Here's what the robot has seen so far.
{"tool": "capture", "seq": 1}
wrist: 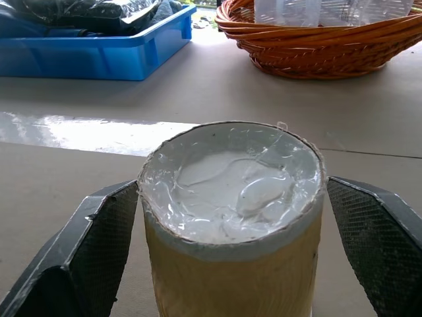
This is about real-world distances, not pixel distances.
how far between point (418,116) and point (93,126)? Best guess: 292 millimeters.
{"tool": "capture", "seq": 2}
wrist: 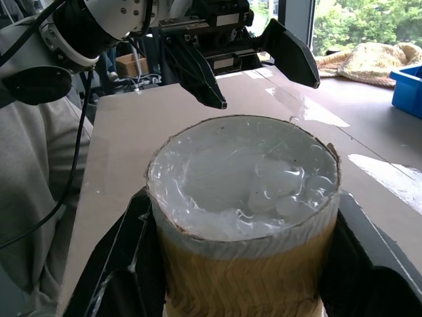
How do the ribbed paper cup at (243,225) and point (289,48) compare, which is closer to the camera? I'd say the ribbed paper cup at (243,225).
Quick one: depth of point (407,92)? About 422 millimeters from the camera.
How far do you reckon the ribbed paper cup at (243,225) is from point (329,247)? It's about 25 millimeters.
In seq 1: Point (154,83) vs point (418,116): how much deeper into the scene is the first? 127 millimeters farther.
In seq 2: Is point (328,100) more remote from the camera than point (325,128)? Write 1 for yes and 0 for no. 1
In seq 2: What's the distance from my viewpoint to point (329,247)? Maybe 67 millimeters.
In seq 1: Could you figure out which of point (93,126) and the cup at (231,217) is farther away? Looks like point (93,126).
